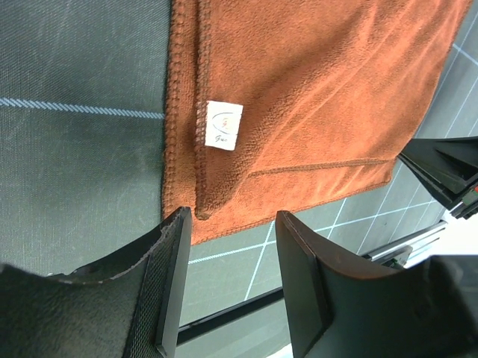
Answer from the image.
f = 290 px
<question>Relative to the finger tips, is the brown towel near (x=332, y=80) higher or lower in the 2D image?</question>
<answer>higher</answer>
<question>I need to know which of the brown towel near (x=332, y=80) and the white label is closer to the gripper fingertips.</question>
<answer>white label</answer>
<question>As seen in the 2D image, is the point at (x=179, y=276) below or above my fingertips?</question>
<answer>below</answer>
